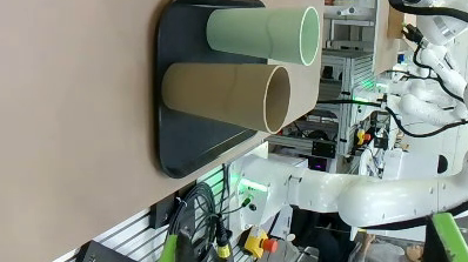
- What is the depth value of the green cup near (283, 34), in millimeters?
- 581 millimeters
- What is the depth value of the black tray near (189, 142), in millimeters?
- 642 millimeters
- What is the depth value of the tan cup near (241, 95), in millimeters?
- 501 millimeters
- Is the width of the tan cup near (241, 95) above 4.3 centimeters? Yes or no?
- yes
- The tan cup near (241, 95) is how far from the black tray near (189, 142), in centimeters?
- 18.2 centimeters
